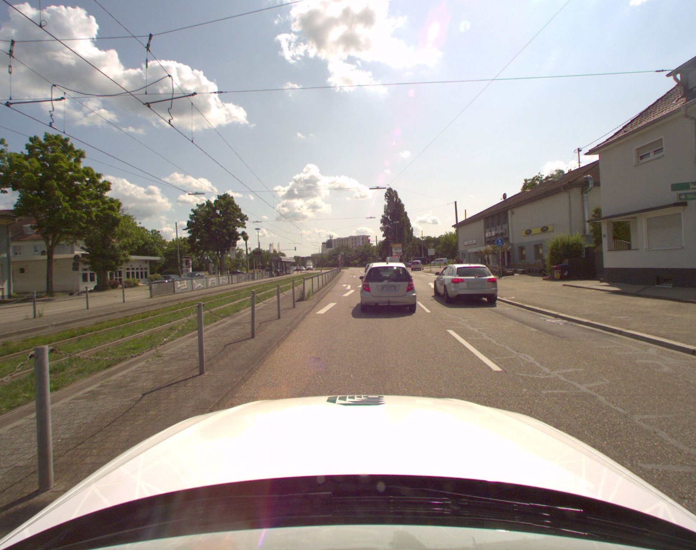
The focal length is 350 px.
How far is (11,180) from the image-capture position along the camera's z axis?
24121mm

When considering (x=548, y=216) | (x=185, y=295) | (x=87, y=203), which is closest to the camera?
(x=185, y=295)

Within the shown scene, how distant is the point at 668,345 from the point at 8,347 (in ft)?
45.4

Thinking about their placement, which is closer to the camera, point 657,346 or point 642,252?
point 657,346

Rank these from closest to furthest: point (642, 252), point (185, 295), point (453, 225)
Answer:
1. point (642, 252)
2. point (185, 295)
3. point (453, 225)

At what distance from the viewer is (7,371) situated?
6112 millimetres

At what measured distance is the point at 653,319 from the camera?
310 inches

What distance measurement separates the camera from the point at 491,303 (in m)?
12.6

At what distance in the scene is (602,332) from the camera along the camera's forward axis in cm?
732

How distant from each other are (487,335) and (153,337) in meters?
7.80

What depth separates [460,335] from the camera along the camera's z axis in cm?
739

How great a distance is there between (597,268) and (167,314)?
23.0m

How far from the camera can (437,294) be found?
1562cm

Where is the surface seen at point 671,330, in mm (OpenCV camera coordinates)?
(6206, 1051, 6692)

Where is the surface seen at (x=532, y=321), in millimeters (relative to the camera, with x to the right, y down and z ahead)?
(4645, 1132, 8769)

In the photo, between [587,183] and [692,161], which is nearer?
[692,161]

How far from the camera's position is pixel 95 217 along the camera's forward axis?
2741 centimetres

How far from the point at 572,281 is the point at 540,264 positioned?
42.6ft

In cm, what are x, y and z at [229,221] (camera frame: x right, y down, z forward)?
(-1898, -854, 5549)

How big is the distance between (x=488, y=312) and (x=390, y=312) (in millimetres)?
2952

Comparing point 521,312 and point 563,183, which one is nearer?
point 521,312

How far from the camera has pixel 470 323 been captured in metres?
8.79

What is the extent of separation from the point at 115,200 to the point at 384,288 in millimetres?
29674
